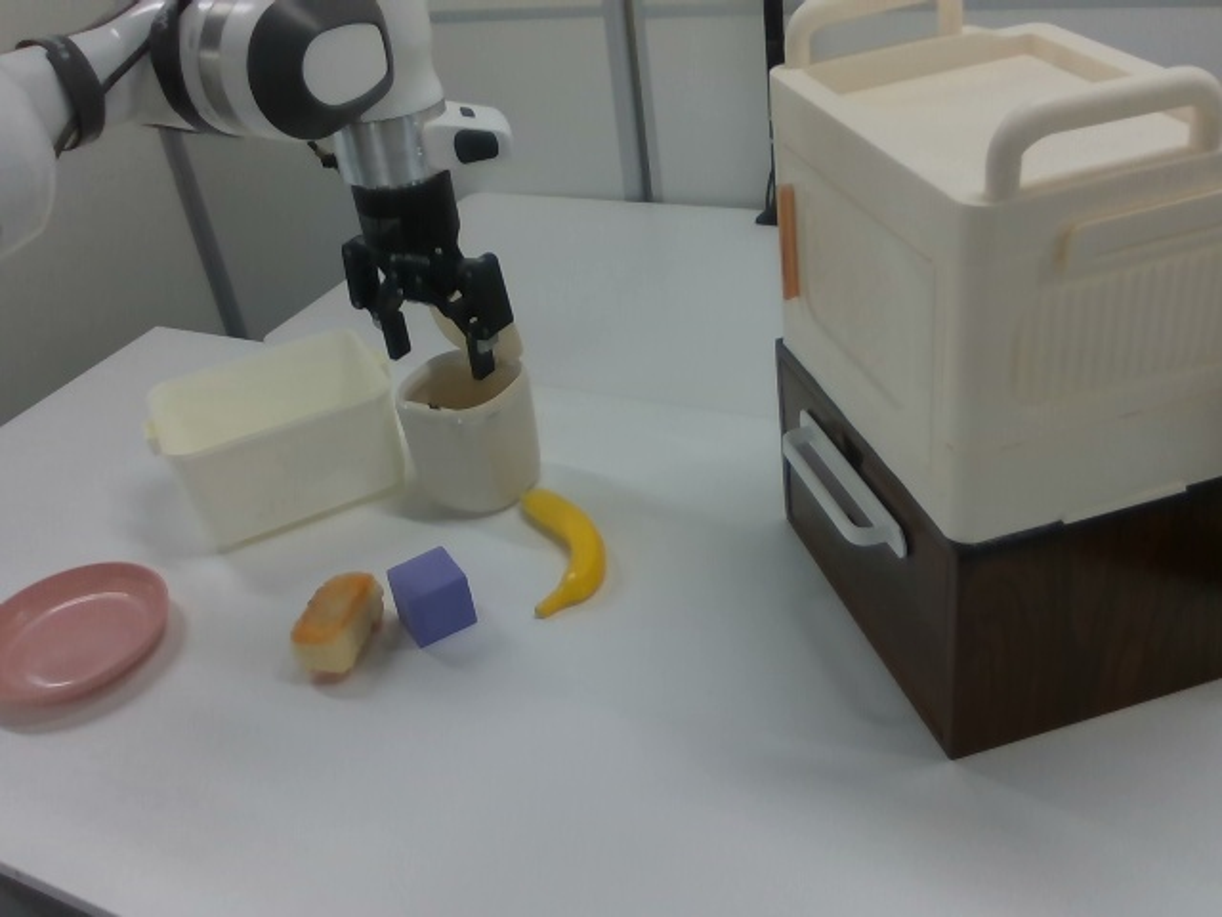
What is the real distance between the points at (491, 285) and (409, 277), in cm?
7.2
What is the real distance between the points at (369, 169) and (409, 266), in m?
0.10
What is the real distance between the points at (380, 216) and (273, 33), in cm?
17.5
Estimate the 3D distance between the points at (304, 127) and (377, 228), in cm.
13.2
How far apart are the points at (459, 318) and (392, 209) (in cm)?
10.0
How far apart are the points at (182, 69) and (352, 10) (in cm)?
11.5
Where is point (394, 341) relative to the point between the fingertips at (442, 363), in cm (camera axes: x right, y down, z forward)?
-4.1, -2.0, 0.9
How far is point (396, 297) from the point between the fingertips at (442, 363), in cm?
6.6
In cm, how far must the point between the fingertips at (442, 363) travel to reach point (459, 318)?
7.0
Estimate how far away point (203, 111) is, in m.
0.76
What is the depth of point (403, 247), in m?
0.87
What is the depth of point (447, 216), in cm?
87.7
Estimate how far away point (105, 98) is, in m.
0.74
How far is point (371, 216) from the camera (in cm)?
86.2
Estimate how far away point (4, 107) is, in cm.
57.2
